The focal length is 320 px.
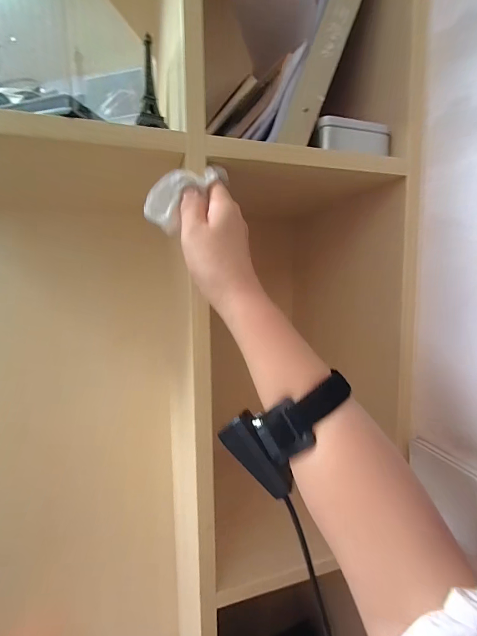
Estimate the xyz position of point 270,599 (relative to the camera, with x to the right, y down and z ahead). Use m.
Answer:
(0.055, 0.482, 0.548)

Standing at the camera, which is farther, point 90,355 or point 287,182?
point 90,355

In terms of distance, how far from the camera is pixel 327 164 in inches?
14.58

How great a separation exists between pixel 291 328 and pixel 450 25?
0.377 m

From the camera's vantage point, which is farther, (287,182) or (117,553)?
(117,553)

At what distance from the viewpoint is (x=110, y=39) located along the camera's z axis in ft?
1.117

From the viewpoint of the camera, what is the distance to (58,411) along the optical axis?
586 mm

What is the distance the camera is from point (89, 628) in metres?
0.611

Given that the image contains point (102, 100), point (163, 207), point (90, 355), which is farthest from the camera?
point (90, 355)

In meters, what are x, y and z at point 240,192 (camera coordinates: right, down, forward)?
(0.004, -0.223, 0.568)

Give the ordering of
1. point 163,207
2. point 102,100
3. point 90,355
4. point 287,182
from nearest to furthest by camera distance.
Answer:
point 163,207 < point 102,100 < point 287,182 < point 90,355

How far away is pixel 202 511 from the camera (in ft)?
1.077

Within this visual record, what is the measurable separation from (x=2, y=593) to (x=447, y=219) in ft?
2.924

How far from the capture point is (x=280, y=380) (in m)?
0.231

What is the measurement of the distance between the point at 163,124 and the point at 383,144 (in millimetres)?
257

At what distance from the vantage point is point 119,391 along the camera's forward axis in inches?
24.71

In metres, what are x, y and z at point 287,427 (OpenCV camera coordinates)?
(0.034, 0.076, 0.221)

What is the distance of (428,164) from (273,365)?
31.7 cm

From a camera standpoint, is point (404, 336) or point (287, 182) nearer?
point (404, 336)

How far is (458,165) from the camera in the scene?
0.333 m

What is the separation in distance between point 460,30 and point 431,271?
0.244 meters

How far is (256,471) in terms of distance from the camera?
0.260m

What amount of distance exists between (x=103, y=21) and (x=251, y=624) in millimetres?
852
